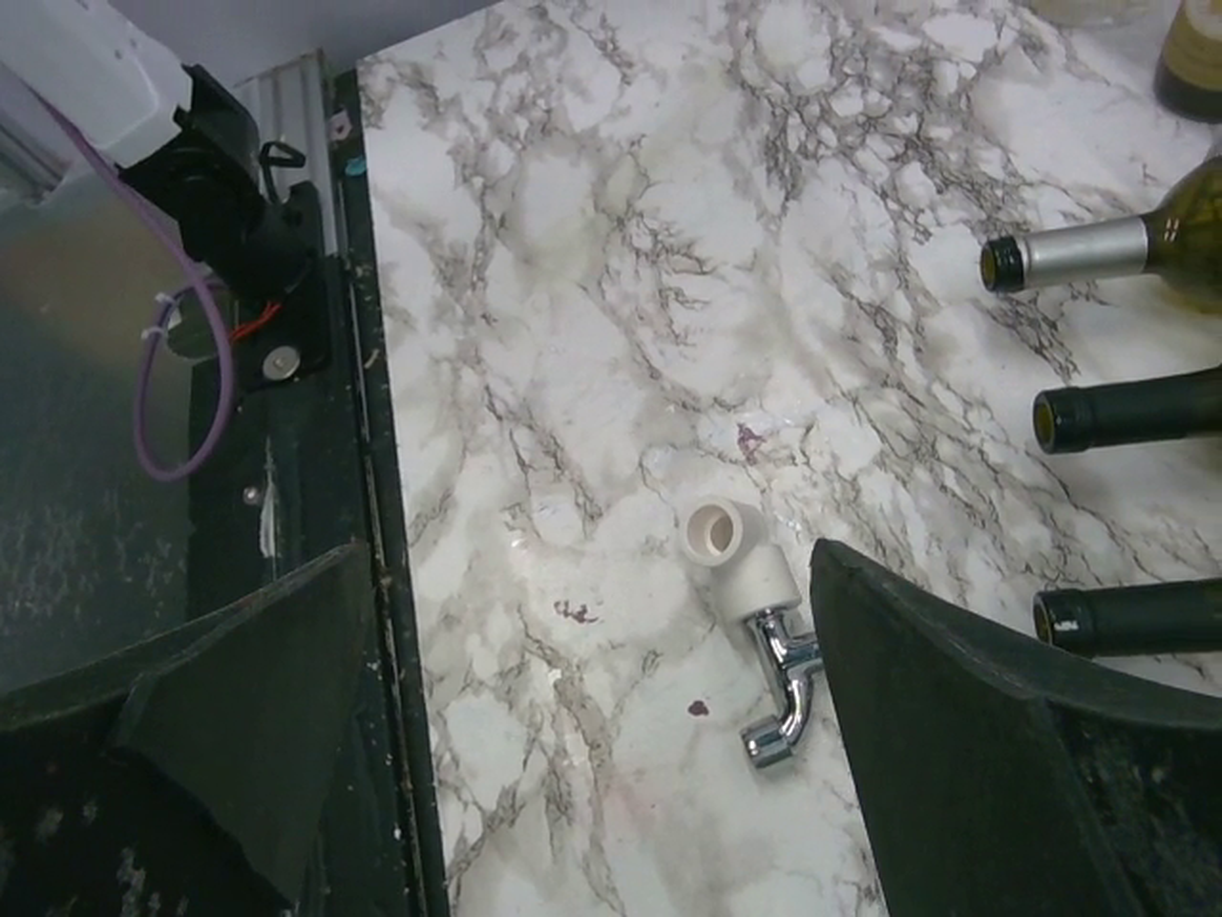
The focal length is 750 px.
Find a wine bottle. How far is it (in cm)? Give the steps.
Location: (1173, 405)
Endpoints: (1125, 383), (1133, 441)
Span in pixels = √((1133 - 1125)² + (441 - 383)²) = 59 px
True span ≈ 2.6 cm
Distance from the camera = focal length · true span / span in pixels = 750 · 2.6 / 59 = 33.1 cm
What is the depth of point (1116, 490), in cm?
36.2
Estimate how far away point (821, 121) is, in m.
0.519
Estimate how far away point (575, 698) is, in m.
0.381
